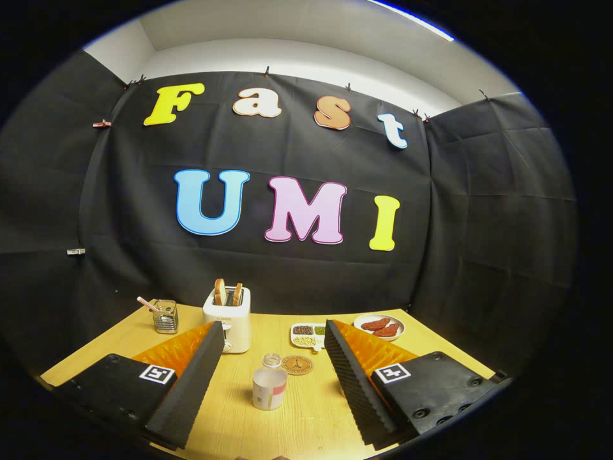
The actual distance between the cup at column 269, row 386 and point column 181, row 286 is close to 66.6 centimeters.
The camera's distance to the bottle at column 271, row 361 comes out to 25.3 centimeters.
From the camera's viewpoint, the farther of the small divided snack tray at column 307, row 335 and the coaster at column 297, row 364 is the small divided snack tray.
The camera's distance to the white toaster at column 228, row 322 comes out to 43.6 centimeters.
